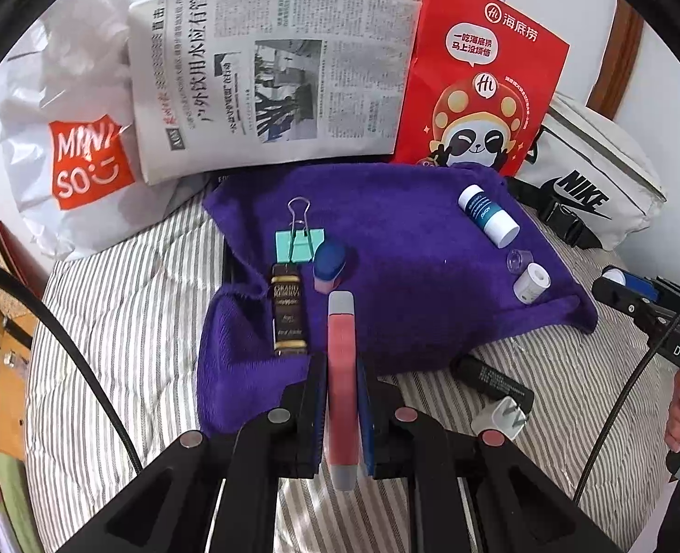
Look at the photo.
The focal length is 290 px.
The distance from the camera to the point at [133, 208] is 218 millimeters.
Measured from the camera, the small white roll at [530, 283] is 228 millimeters away.
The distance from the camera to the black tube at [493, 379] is 186 millimeters.
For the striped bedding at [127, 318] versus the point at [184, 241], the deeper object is the point at [184, 241].
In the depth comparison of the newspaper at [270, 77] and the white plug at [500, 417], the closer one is the white plug.
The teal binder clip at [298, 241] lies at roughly 239 millimeters from the camera.
